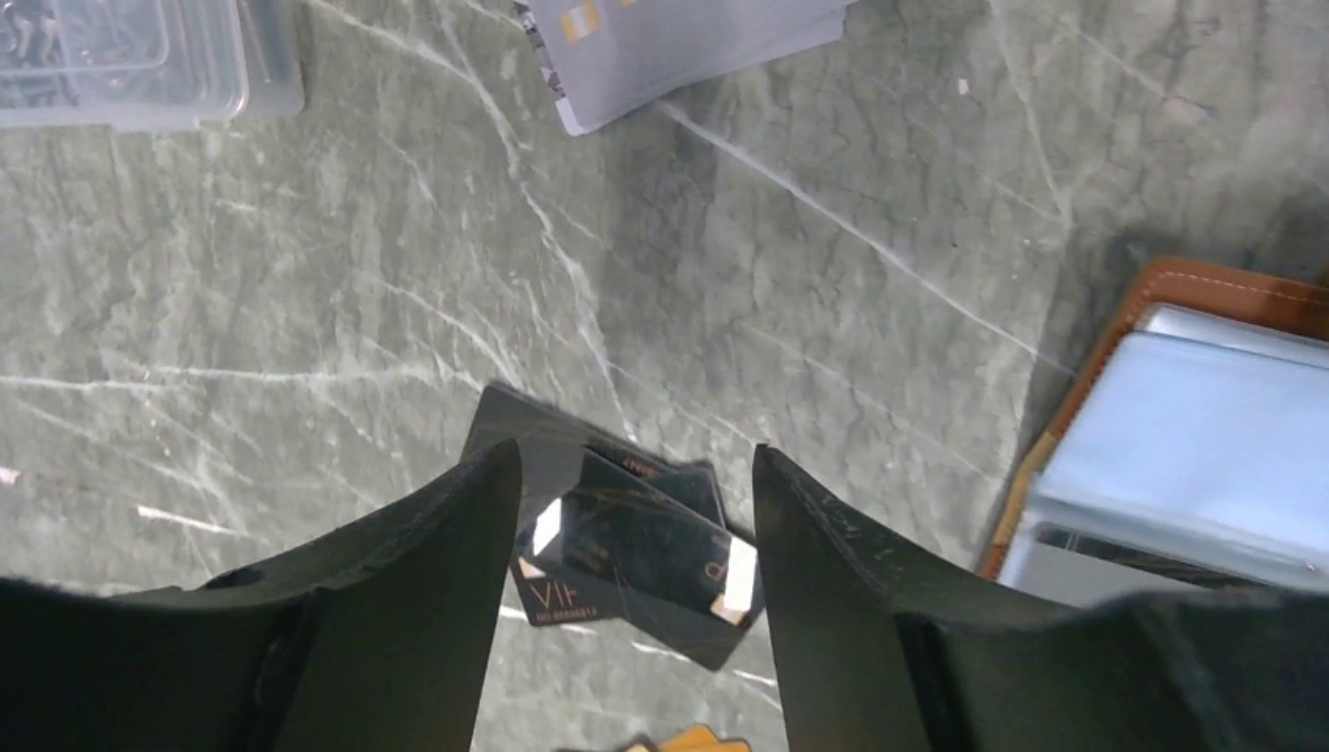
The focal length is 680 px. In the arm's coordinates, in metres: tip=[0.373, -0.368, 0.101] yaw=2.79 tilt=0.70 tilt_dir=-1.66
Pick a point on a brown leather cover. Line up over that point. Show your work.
Brown leather cover: pixel (1257, 298)
Going straight down, the gripper lands at: (698, 380)
Gap right in the picture ≈ 0.146 m
Gap up in the picture ≈ 0.034 m
Picture right, in the arm's axes = (cos(yaw), sin(yaw)) = (cos(2.79), sin(2.79)) = (-0.939, 0.344)
Picture up, in the arm's axes = (-sin(yaw), cos(yaw)) = (-0.344, -0.939)
Move = gap right · picture right + gap up · picture up = 0.146 · (-0.939, 0.344) + 0.034 · (-0.344, -0.939) = (-0.149, 0.018) m
New position = tip + move = (0.373, -0.368) + (-0.149, 0.018) = (0.224, -0.350) m
Length of the move = √((-0.149)² + 0.018²) = 0.150 m
Lined up before moving (within 0.02 m)? 0.150 ≥ 0.02, so no
